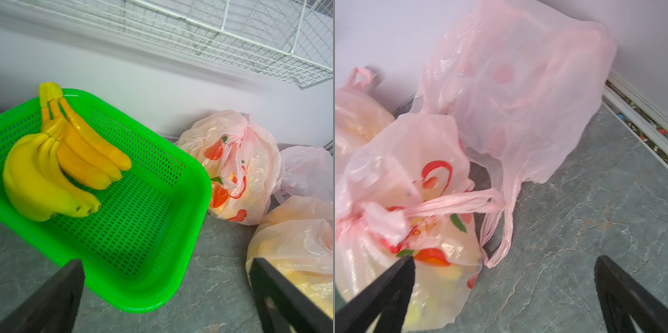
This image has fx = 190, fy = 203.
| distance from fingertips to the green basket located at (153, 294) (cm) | 17.1 |
